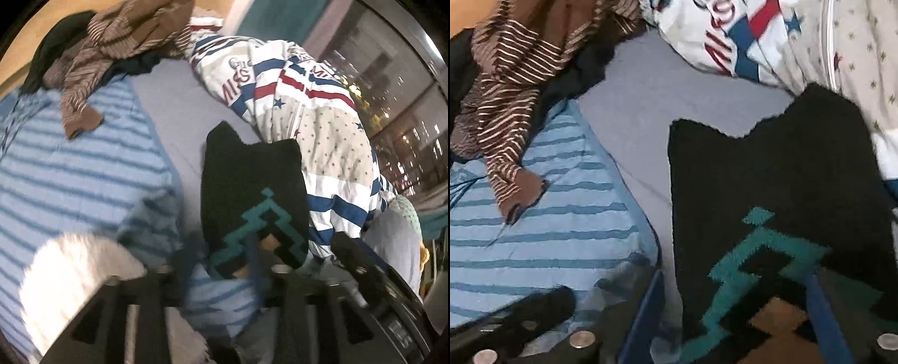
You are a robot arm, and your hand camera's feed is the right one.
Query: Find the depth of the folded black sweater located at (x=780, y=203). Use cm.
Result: 26 centimetres.
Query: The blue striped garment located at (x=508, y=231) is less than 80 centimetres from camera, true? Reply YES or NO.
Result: YES.
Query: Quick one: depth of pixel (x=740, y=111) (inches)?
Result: 18 inches.
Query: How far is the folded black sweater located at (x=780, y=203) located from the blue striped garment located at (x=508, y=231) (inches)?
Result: 17 inches.
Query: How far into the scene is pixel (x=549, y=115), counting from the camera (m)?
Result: 0.63 metres.
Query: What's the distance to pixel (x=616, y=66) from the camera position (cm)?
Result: 67 centimetres.
